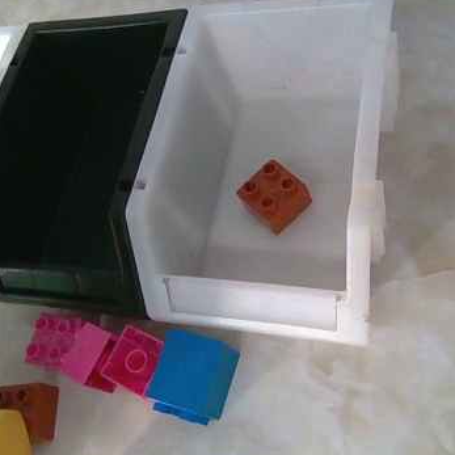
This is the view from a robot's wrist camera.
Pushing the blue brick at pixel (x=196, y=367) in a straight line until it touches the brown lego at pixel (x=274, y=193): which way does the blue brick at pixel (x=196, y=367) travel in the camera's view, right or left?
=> Right.
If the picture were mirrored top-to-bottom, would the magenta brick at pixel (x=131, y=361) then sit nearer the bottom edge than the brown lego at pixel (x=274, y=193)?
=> No.
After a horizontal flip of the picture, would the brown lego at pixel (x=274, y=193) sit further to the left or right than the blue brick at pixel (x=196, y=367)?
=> Left.
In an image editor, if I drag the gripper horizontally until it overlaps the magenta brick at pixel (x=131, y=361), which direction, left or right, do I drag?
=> Left.
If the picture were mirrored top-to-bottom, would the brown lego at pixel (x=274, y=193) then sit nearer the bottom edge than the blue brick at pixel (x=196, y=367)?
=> Yes.
